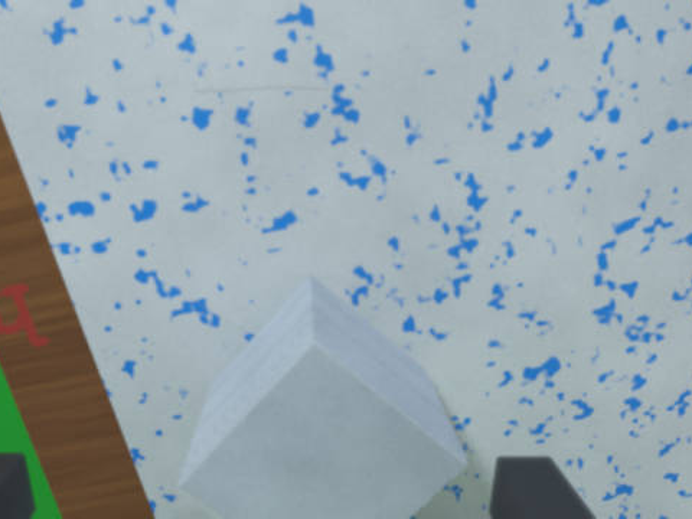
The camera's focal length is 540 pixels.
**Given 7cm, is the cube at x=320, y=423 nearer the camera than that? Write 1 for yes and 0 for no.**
0

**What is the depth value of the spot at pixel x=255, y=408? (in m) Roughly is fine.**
Estimated at 0.09m.

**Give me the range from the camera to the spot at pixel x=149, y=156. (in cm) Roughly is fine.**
Depth: 11cm.

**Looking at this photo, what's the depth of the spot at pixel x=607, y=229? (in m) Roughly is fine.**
Depth: 0.13m.

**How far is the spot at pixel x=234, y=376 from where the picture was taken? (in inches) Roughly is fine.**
The camera is 5in from the spot at pixel x=234, y=376.

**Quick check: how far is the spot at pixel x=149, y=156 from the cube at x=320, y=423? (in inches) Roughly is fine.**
It's about 3in.

